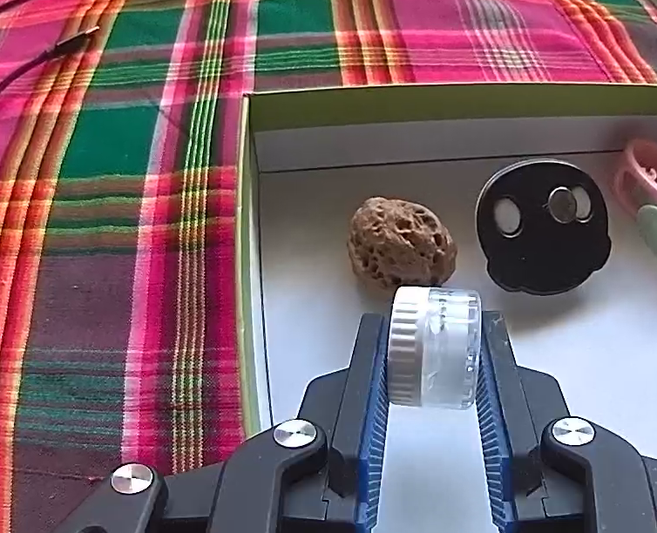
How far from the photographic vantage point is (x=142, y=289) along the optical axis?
16.2 cm

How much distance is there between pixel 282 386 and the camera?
0.472ft

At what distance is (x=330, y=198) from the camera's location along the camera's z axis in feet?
0.58

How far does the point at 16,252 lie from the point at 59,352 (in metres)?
0.04

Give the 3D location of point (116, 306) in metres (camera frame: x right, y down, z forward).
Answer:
(-0.067, 0.014, 0.159)

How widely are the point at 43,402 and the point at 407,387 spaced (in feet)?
0.35

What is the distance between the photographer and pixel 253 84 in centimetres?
20.9

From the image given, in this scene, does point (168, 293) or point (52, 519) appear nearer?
point (52, 519)

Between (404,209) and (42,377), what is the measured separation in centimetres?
12.0

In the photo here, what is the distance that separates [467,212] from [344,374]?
0.09 meters

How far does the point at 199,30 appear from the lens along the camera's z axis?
233 millimetres

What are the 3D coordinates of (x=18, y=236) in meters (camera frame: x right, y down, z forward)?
(-0.113, -0.007, 0.171)

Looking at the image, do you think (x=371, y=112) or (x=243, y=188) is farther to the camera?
(x=371, y=112)

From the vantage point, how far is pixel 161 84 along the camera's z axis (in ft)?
0.69

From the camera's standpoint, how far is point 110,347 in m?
0.15

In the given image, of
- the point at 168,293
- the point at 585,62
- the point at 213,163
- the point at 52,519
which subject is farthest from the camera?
the point at 585,62

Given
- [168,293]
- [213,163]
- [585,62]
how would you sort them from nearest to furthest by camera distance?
[168,293] < [213,163] < [585,62]

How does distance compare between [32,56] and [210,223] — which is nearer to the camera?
[210,223]

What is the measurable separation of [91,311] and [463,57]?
7.22 inches

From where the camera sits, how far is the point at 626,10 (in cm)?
25.7

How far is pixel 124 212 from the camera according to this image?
17.7 centimetres

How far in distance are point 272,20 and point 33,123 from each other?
121 millimetres

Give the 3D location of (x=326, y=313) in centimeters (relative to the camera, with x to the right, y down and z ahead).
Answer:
(-0.1, 1.4, 15.6)
